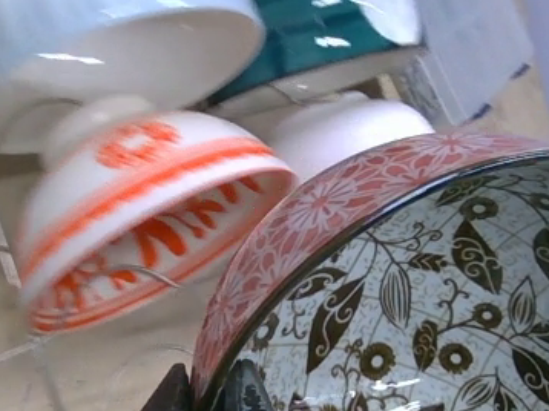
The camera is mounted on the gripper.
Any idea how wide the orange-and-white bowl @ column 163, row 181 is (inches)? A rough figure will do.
I'd put it at 3in.
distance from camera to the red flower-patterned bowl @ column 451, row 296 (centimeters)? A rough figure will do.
17cm from the camera.
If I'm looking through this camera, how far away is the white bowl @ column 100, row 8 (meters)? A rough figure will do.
I'd say 0.20m.
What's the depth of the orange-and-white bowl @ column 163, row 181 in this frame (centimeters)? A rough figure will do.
20cm, roughly.
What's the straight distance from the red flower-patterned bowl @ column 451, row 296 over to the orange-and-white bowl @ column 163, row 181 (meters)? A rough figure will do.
About 0.09m apart.
